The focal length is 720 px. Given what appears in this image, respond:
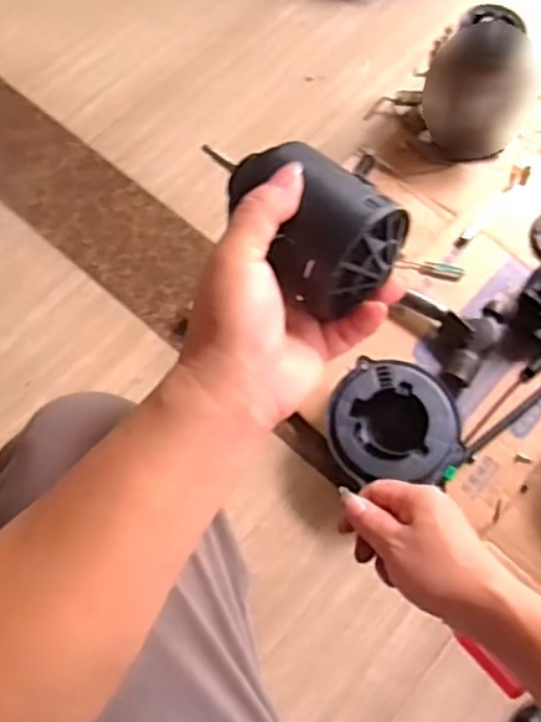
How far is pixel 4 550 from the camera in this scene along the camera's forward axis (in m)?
0.34

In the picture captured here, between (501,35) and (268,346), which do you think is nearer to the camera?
(268,346)

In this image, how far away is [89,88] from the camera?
1138 millimetres

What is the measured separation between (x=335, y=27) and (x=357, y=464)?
2.480ft

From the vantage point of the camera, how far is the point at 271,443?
2.919 feet

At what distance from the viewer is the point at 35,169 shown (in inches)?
41.68

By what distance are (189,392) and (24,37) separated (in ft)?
3.57

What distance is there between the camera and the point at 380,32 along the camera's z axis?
115.5 centimetres

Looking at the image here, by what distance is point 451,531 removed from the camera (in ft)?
1.55

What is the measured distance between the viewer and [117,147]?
1086 millimetres

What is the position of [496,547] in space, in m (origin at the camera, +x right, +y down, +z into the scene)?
(0.263, 0.215, 0.847)

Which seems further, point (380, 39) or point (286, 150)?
point (380, 39)

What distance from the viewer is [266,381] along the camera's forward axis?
1.151 ft

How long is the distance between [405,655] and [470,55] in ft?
2.50

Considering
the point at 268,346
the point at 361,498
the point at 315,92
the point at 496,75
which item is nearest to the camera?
the point at 268,346

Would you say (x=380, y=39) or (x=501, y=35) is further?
(x=380, y=39)

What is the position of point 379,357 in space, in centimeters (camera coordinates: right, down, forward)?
(13.7, -0.5, 90.6)

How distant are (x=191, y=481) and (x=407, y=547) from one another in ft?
0.63

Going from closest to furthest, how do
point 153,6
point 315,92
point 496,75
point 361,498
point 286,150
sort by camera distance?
point 286,150 → point 361,498 → point 496,75 → point 315,92 → point 153,6

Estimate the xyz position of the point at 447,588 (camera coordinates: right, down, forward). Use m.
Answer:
(0.111, 0.142, 0.460)

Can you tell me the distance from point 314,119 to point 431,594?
811mm

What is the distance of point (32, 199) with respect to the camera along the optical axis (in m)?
1.04

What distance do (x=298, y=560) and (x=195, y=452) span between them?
55.2 centimetres
